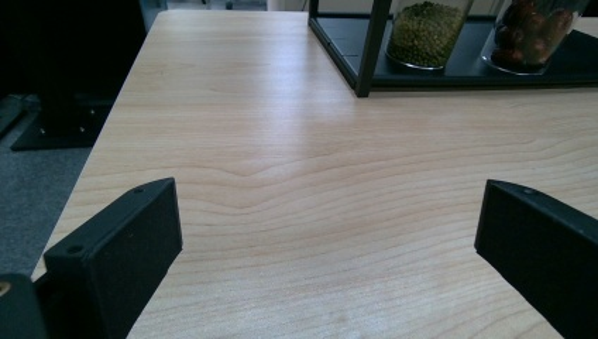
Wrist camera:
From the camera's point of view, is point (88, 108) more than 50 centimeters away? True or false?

True.

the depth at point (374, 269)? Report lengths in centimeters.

Approximately 14.1 centimeters.

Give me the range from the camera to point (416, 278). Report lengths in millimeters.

Approximately 139 millimeters.

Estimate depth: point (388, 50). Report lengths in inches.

Approximately 12.4 inches.

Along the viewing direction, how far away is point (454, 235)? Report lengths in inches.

Approximately 6.3 inches.

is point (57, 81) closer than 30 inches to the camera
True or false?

False.

